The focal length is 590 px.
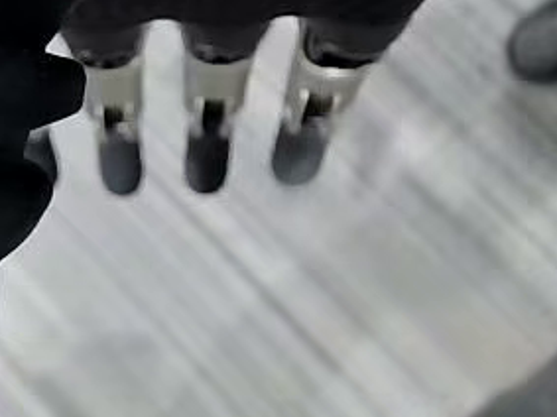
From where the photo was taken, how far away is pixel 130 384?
0.588 m

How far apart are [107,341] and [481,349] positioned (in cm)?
34.8

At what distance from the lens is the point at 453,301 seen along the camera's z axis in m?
0.564

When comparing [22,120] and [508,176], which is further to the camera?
[508,176]

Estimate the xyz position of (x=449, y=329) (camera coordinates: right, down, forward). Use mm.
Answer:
(146, 108, 565)

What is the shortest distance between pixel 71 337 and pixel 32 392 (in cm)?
8.3

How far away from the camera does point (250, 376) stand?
0.579 metres

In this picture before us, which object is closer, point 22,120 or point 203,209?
point 22,120

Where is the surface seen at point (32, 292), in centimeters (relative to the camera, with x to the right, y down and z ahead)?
(-26.1, 8.9, 59.2)

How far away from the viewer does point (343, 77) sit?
0.165 metres

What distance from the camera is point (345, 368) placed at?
57.3 centimetres

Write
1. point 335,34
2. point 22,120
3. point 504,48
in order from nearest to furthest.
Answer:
point 22,120 < point 335,34 < point 504,48

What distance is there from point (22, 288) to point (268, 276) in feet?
0.868

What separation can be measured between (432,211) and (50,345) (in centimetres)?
39.8

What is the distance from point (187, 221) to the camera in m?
0.576

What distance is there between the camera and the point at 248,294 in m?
0.576

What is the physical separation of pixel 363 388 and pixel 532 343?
143mm

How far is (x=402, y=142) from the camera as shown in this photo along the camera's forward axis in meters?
0.561

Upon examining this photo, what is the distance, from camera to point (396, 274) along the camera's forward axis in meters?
0.566

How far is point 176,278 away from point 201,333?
6.1 cm

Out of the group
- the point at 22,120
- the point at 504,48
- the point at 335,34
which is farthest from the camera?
the point at 504,48

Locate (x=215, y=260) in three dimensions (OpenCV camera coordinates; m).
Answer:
(-0.061, 0.051, 0.576)

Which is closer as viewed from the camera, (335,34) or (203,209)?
(335,34)
